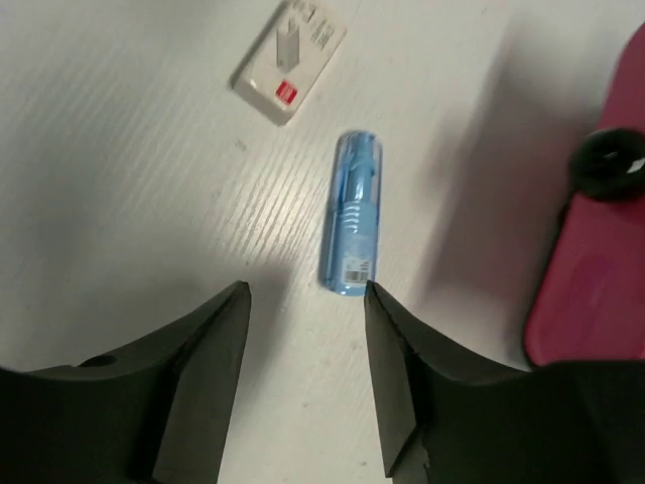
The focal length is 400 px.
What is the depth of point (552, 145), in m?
0.265
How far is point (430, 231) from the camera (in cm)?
23.4
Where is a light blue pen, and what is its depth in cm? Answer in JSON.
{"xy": [355, 204], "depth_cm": 20.1}
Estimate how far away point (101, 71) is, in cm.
16.9
